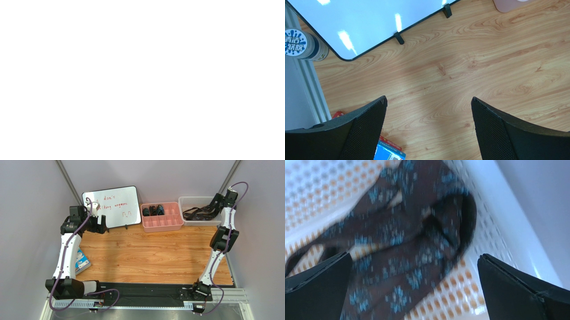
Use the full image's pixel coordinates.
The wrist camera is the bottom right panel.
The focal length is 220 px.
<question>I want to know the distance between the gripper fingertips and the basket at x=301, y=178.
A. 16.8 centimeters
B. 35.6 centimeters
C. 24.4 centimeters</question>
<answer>A.</answer>
